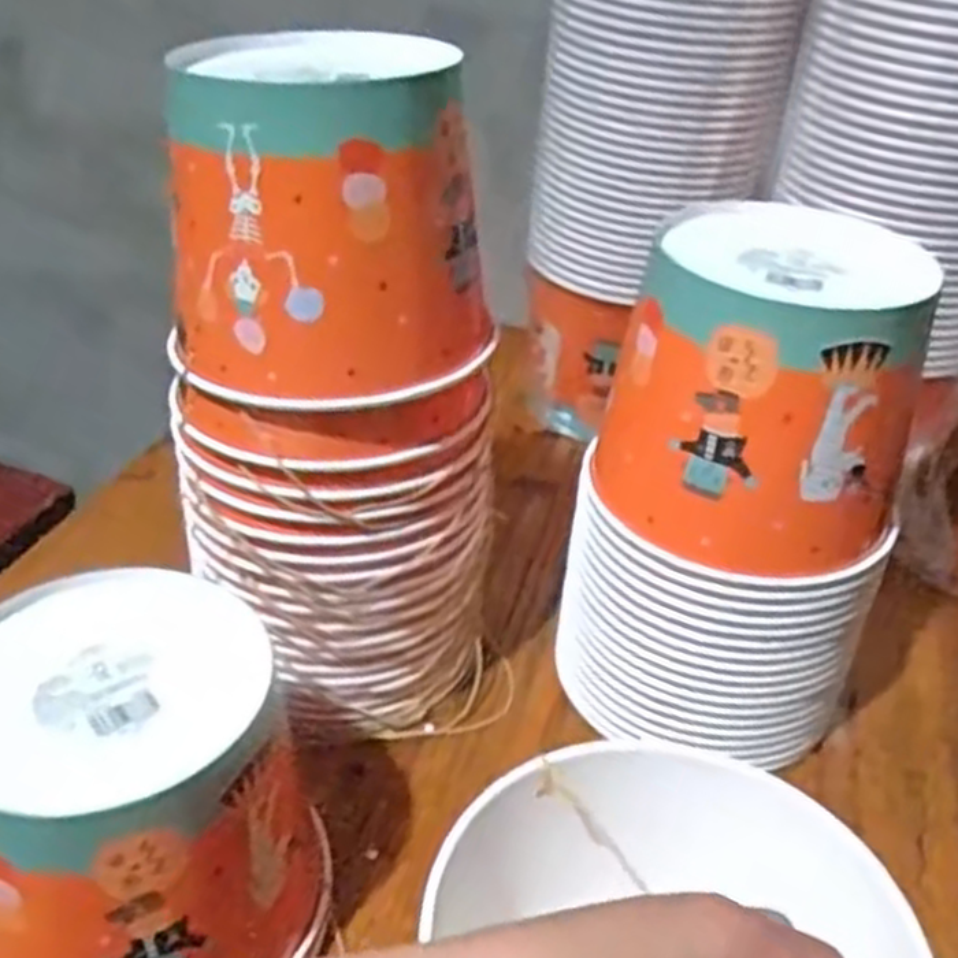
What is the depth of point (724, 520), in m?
0.476
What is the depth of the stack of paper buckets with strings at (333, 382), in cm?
51.0
